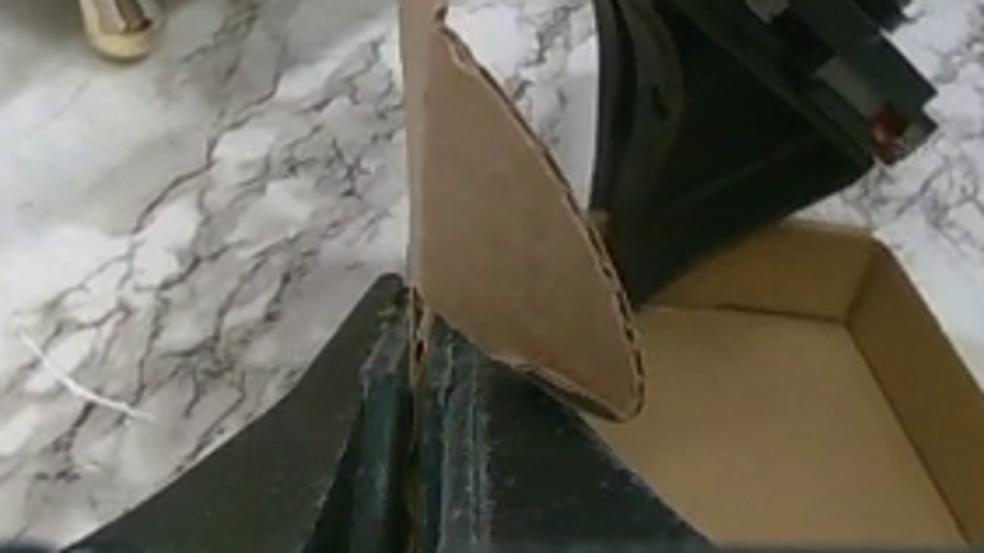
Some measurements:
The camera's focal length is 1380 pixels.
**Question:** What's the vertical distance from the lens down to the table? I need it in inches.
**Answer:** 10.4 in.

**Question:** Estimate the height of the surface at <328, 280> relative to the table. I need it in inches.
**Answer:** 0.0 in.

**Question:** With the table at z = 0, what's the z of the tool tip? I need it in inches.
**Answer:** 6.2 in.

